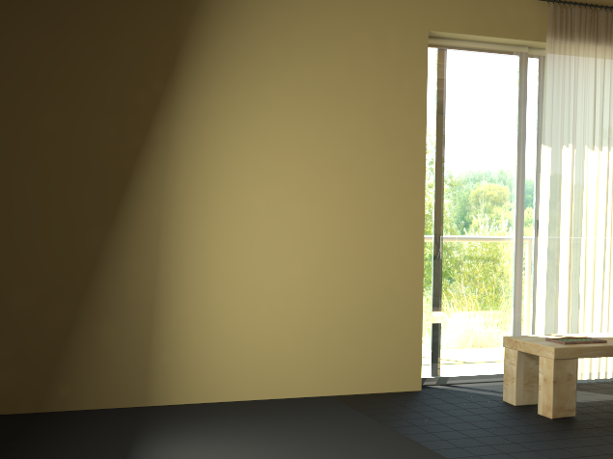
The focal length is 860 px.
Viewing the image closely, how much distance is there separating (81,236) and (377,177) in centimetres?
184

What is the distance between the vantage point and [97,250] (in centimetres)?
482

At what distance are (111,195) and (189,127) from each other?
0.60 metres

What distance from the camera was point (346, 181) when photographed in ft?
17.4

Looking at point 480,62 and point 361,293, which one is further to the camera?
point 480,62

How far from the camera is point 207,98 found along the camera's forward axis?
16.5 feet

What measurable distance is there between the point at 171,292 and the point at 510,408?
210 centimetres

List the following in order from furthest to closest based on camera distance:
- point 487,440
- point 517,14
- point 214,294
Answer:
1. point 517,14
2. point 214,294
3. point 487,440

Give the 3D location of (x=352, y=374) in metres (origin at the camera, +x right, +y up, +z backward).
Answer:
(0.29, -0.91, -5.34)

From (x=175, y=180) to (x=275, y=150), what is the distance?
2.09 feet

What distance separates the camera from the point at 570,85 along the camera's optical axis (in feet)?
19.1

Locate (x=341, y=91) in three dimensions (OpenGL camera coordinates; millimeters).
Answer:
(214, 852, -5303)

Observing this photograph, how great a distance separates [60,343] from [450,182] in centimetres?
271

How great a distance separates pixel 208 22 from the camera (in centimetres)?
502

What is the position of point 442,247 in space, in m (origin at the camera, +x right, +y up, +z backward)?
(0.91, -0.12, -5.74)

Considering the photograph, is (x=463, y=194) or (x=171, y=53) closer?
(x=171, y=53)

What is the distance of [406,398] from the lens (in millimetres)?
5240

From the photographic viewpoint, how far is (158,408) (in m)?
4.87

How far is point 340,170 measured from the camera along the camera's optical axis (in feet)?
17.4

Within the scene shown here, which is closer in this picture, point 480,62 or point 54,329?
point 54,329

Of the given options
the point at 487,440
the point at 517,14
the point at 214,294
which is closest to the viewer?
the point at 487,440

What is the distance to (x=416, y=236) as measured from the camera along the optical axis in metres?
5.49

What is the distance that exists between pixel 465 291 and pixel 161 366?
2.14 meters
